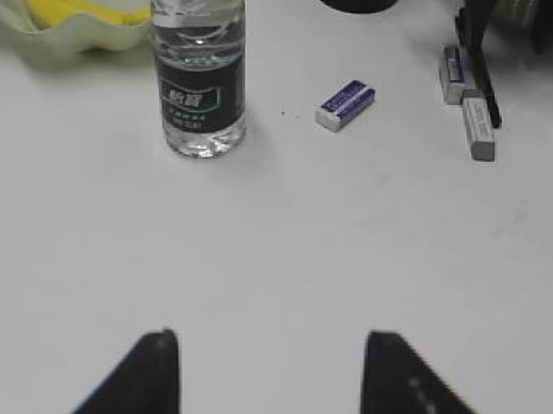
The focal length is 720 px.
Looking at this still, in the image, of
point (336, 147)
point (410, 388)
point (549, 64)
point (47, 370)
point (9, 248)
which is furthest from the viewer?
point (549, 64)

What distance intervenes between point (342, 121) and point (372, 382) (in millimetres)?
413

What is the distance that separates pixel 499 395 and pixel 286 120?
0.24 metres

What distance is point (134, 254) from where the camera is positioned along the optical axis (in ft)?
1.43

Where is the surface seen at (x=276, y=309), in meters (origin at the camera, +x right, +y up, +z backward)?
(0.000, -0.059, -0.413)

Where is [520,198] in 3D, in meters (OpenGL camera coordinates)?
(0.160, 0.005, -0.479)

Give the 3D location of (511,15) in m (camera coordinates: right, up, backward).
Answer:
(0.191, 0.157, -0.592)

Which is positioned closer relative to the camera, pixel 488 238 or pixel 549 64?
pixel 488 238

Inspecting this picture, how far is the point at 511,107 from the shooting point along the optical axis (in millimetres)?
541

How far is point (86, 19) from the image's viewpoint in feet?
1.66

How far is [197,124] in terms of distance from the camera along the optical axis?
0.46 metres

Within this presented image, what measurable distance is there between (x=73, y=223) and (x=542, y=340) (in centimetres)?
28.5

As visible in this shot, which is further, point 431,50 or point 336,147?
point 431,50

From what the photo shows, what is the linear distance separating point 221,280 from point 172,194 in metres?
0.08

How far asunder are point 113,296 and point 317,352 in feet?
0.40

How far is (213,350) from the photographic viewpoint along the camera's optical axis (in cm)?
39.4

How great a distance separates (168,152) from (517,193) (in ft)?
0.78

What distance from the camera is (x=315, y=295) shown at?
16.56 inches

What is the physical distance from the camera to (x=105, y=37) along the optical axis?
52.8cm

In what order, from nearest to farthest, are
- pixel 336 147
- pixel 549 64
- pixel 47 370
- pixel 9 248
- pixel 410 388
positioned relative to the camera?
1. pixel 410 388
2. pixel 47 370
3. pixel 9 248
4. pixel 336 147
5. pixel 549 64

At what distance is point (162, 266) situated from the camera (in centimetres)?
43.0

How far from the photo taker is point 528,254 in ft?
1.47

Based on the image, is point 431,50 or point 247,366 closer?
point 247,366
